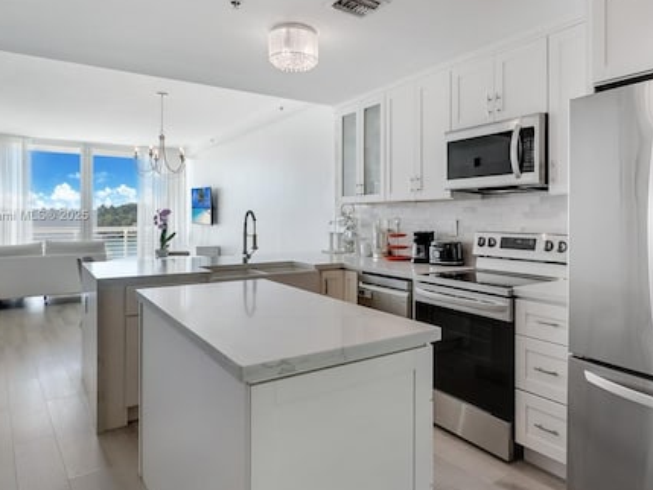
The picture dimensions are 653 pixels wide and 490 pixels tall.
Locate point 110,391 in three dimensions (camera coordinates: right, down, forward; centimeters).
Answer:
(-120, 82, 289)

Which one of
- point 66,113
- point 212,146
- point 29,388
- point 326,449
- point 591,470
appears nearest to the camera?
point 326,449

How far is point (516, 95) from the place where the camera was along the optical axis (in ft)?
8.48

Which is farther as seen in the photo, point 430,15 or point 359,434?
point 430,15

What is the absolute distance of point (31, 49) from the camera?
9.95 ft

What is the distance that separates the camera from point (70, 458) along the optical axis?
258 cm

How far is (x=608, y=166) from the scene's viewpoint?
5.37ft

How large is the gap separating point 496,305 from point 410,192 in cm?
136

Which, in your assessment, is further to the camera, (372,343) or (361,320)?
(361,320)

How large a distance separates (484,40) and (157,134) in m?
6.80

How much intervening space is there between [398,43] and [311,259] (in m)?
1.69

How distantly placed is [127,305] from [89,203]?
24.2ft

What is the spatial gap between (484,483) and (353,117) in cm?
301

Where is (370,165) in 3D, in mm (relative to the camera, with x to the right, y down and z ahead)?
(386, -680, 3928)

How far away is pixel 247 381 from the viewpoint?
101cm

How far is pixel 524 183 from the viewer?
8.17 ft

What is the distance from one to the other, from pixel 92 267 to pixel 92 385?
737mm

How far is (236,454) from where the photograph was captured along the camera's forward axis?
3.64ft

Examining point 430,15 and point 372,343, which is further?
point 430,15

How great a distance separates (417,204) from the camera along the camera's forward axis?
12.3 ft

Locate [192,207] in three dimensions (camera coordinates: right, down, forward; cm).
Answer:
(-254, -74, 945)

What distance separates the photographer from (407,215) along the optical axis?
12.7 feet

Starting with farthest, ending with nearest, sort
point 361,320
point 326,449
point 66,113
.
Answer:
point 66,113 > point 361,320 > point 326,449
